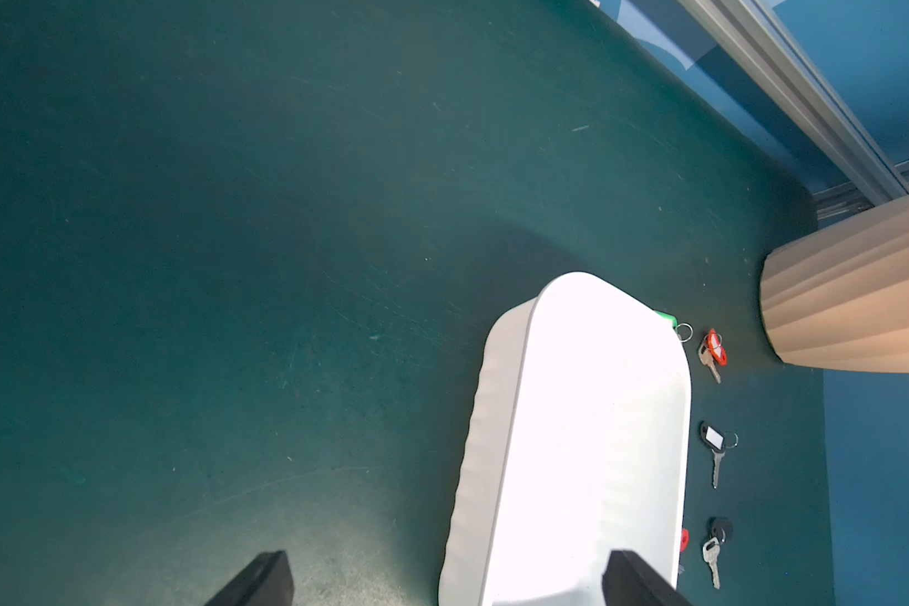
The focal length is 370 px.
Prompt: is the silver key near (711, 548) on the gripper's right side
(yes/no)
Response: yes

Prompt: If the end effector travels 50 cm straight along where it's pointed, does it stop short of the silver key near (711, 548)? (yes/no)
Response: no

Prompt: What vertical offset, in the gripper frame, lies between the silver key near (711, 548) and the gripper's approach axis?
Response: 26.8 cm down

